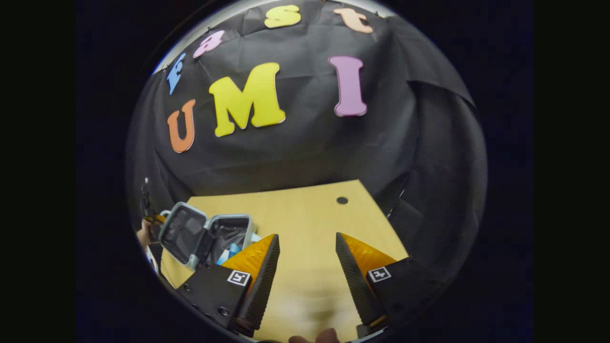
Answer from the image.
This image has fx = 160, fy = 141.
From the viewpoint of this photo, the table at pixel (305, 209) is 58.1 cm away.
Point (285, 95) lies at a distance from the table at pixel (305, 209) of about 51.8 cm.
The depth of point (323, 244) is 41.9 cm.
Of the pair point (332, 68) and point (191, 135), the one farther out is point (191, 135).
